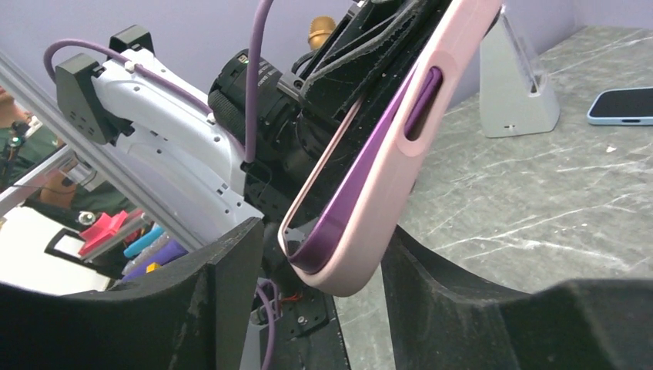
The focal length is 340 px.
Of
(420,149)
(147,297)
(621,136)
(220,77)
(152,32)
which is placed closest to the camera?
(147,297)

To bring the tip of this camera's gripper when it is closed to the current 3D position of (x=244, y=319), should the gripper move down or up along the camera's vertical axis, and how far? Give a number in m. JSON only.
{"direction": "down", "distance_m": 0.030}

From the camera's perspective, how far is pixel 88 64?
312mm

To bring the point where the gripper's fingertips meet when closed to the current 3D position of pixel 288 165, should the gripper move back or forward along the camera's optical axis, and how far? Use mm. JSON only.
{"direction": "forward", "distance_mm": 122}

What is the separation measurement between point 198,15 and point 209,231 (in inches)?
18.06

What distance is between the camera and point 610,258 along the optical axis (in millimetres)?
343

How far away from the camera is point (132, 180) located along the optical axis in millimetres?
684

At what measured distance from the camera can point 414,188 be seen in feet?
1.930

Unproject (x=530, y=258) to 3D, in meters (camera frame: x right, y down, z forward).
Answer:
(0.231, 0.087, 0.386)

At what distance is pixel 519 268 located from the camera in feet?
1.261

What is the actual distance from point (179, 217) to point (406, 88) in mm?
771

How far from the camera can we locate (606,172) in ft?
1.377

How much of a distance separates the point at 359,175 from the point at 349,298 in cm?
43.1

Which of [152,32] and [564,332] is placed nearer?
[564,332]

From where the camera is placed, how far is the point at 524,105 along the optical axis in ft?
1.705

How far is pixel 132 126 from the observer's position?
0.385 m

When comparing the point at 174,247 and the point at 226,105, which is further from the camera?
the point at 174,247

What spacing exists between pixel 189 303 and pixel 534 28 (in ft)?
2.904

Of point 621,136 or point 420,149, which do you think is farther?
point 621,136

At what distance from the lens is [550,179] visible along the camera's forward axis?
0.454 metres

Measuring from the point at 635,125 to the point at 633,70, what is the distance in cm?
15.2

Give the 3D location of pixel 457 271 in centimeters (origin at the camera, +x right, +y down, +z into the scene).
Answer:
(3.3, 2.3, 8.7)

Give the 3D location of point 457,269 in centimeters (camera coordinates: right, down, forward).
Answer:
(3.4, 2.3, 8.9)

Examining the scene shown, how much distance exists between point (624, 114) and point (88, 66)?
0.654m

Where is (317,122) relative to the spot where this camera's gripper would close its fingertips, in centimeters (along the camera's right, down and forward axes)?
(-0.2, -5.0, 2.1)

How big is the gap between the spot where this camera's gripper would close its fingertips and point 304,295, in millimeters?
399

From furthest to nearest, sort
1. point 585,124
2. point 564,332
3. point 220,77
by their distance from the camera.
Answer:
point 585,124 > point 220,77 > point 564,332
